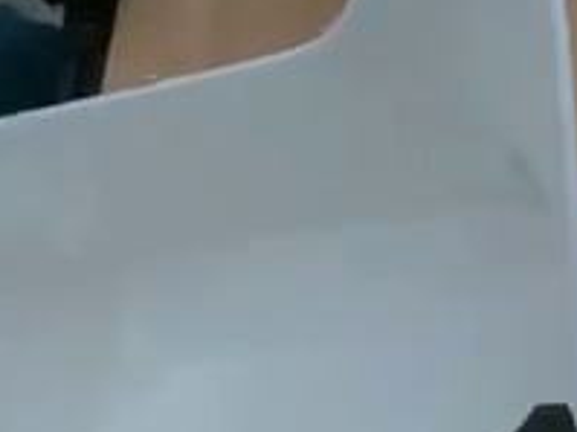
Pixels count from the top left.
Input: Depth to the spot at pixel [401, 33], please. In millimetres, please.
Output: 173 millimetres.
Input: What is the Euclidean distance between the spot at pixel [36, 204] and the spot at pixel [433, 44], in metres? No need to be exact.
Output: Looks like 0.10 metres.
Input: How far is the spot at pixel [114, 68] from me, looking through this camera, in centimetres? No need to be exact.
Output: The depth is 41 centimetres.
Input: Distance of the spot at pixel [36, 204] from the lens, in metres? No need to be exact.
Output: It's roughly 0.22 metres from the lens.
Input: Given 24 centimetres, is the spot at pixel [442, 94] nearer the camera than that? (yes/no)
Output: yes
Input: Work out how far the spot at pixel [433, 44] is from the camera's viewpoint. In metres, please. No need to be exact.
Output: It's 0.17 metres away.
